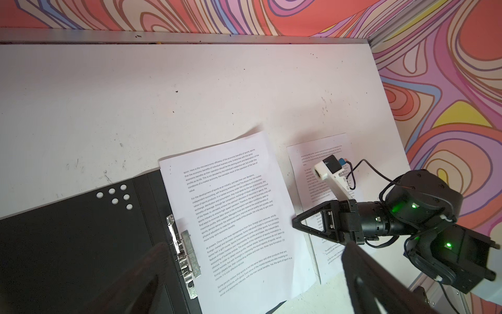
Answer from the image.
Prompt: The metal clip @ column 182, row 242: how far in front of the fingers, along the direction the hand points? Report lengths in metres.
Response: 0.137m

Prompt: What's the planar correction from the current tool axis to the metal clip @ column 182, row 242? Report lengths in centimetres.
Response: 11.3cm left / 16.2cm down

